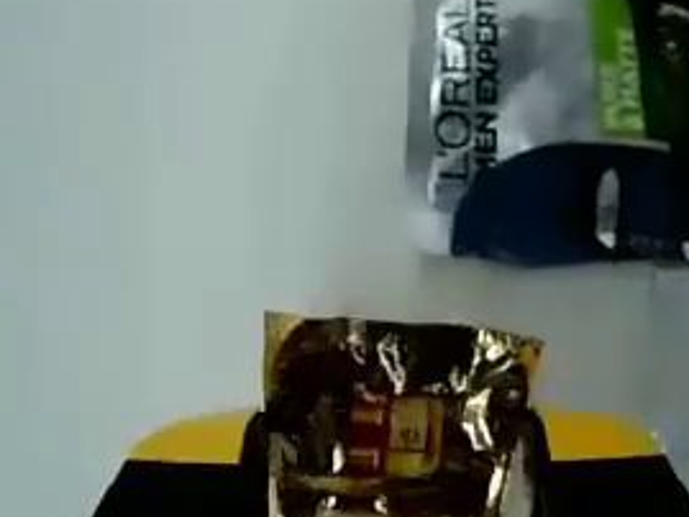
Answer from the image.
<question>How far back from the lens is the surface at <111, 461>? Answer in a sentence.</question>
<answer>The depth is 16.0 centimetres.</answer>
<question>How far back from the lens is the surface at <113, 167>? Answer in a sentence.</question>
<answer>The depth is 17.0 centimetres.</answer>
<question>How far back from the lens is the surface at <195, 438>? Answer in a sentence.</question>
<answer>The depth is 9.6 centimetres.</answer>
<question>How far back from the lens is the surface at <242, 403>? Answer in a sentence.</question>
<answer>The depth is 16.1 centimetres.</answer>
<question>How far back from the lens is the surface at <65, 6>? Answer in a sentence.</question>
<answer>The depth is 17.7 centimetres.</answer>
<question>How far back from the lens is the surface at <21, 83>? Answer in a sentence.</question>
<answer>The depth is 17.5 centimetres.</answer>
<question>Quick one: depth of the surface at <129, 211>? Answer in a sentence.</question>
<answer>It's about 16.8 centimetres away.</answer>
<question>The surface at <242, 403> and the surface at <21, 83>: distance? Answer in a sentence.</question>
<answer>My estimate is 14.4 centimetres.</answer>
